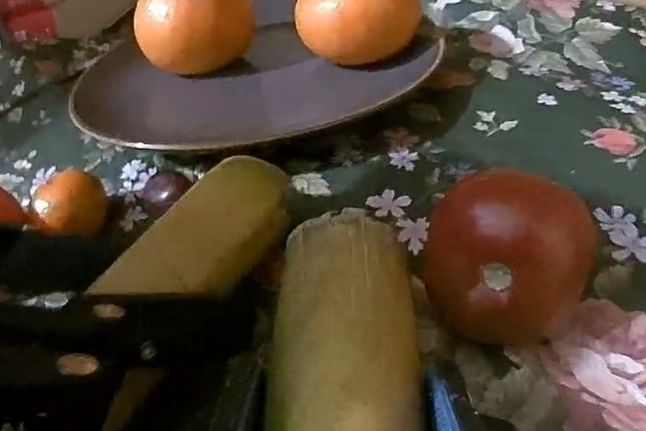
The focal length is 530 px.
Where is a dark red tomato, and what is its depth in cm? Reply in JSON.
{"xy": [512, 243], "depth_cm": 12.2}
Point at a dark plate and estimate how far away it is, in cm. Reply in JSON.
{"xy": [280, 89], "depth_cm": 25.3}
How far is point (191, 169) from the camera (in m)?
0.23
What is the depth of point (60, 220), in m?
0.18
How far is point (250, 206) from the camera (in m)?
0.16
